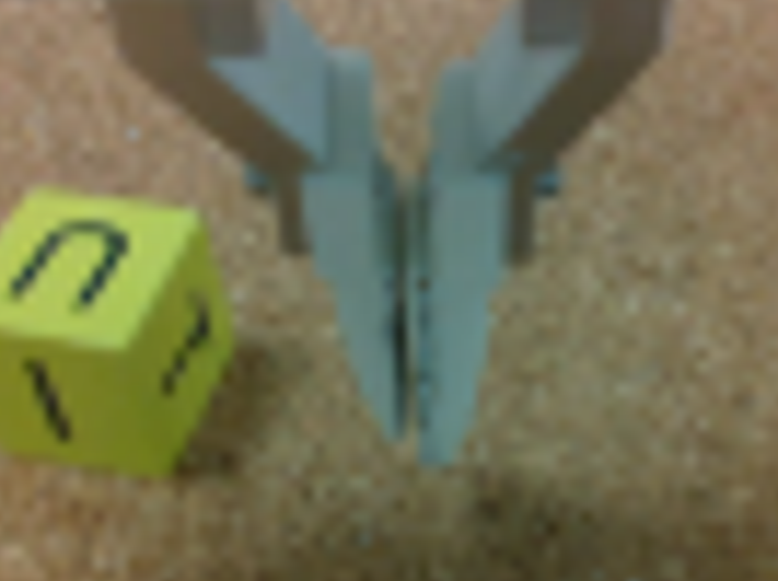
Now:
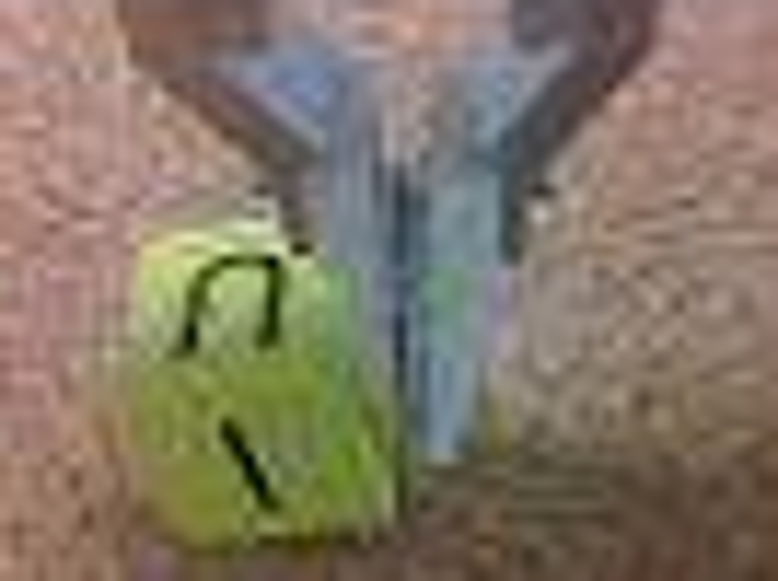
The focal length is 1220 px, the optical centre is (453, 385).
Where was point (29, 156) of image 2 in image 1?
out of view
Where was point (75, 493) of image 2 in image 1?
out of view
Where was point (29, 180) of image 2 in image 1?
out of view
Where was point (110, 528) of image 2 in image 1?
out of view
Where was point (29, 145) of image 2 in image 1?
out of view
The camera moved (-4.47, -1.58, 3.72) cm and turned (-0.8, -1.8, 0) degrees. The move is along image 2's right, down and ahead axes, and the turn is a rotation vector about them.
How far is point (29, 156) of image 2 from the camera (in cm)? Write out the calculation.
In image 1: out of view, so can't triangulate
Estimated depth ≈ 25.7 cm
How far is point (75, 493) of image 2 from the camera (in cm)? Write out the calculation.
In image 1: out of view, so can't triangulate
Estimated depth ≈ 19.8 cm
